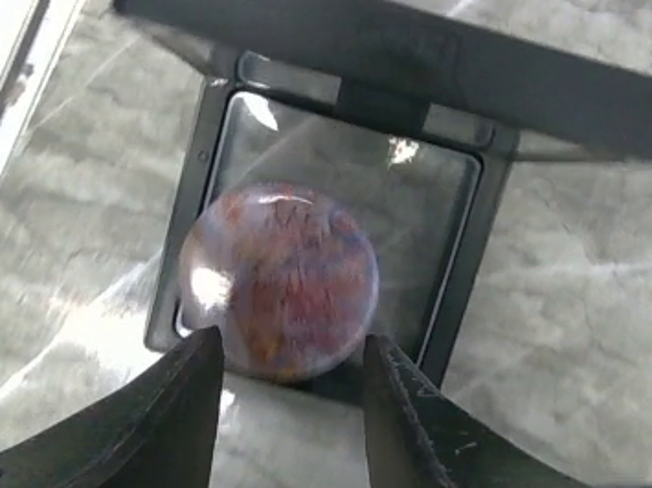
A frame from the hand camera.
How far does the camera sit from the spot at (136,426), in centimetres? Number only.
9.2
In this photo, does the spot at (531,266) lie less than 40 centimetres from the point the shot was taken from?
yes
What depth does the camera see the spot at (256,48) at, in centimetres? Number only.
8.4
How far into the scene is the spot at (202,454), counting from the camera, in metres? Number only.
0.131
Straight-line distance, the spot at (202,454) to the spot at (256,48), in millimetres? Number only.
79
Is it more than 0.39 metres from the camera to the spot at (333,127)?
no
